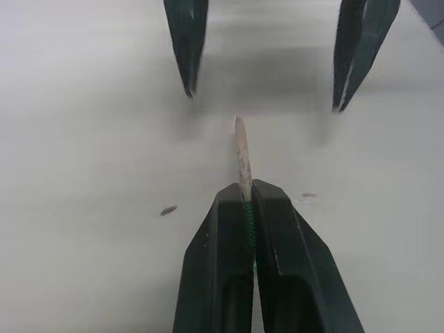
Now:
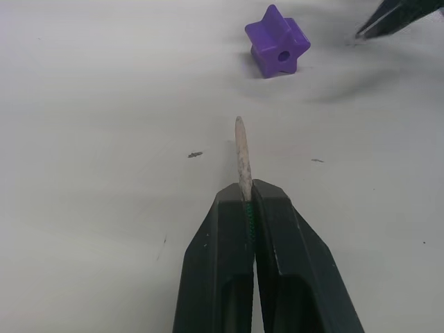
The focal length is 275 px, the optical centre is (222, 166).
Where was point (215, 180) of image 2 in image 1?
[189, 228]
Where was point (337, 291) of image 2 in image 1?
on the gripper
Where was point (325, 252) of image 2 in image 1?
on the gripper
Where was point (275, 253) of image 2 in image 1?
on the gripper
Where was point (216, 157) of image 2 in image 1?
[187, 200]
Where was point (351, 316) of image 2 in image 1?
on the gripper
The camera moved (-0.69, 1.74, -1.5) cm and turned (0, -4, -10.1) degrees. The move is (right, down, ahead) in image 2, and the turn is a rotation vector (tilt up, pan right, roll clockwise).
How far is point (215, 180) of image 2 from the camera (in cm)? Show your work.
In image 1: (189, 228)
Lens distortion: small
Without the rotation = (189, 228) rotated by (0, 4, 10.1) degrees = (198, 223)
Parallax in y = 223 - 180 = 43 px
Pixels from centre = 223 - 166 = 57 px
Depth = (focal length × move down - pixels from centre × move ahead) / parallax = (275 × 1.74 - 57 × (-1.5)) / 43 = (478.5 - (-85.5)) / 43 = 564 / 43 = 13.1 cm
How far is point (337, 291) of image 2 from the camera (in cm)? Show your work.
In image 1: it moves with the camera, so can't triangulate
Depth ≈ 5.7 cm
